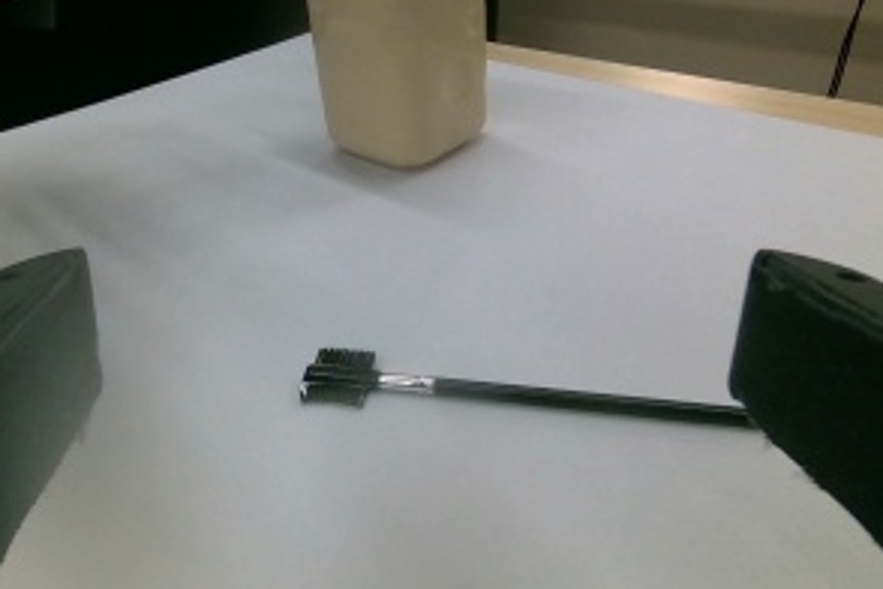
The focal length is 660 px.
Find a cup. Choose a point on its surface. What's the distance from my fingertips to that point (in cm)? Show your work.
Where the fingertips would meet: at (404, 265), depth ≈ 11.2 cm
Cup: at (400, 55), depth ≈ 34.7 cm
Ahead = object depth − fingertip depth = 34.7 − 11.2 = 23.5 cm
Right of the fingertips ≈ 1.7 cm
Down from the fingertips ≈ -9.8 cm
Total distance = √(ahead² + right² + down²) = √(23.5² + 1.7² + (-9.8)²) = 25.5 cm
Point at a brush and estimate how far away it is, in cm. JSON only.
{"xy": [515, 392], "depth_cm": 22.6}
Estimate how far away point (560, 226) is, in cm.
31.7
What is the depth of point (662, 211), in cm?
31.7
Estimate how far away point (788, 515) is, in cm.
17.8
